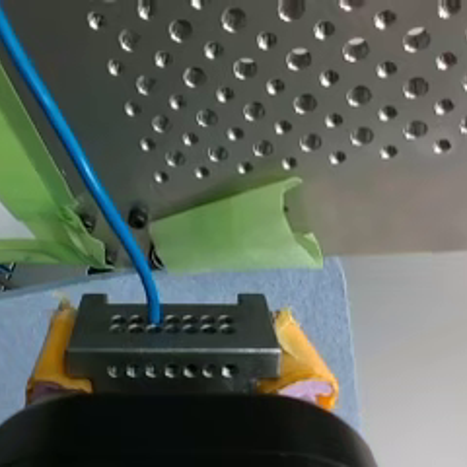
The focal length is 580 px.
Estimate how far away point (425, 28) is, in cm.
20.1
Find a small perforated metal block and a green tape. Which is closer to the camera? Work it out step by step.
Small perforated metal block: pixel (207, 353), depth ≈ 10.6 cm
Green tape: pixel (232, 234), depth ≈ 28.4 cm
Compare the depths: 10.6 < 28.4
Answer: small perforated metal block
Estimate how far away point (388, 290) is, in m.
0.58
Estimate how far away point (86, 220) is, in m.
0.31
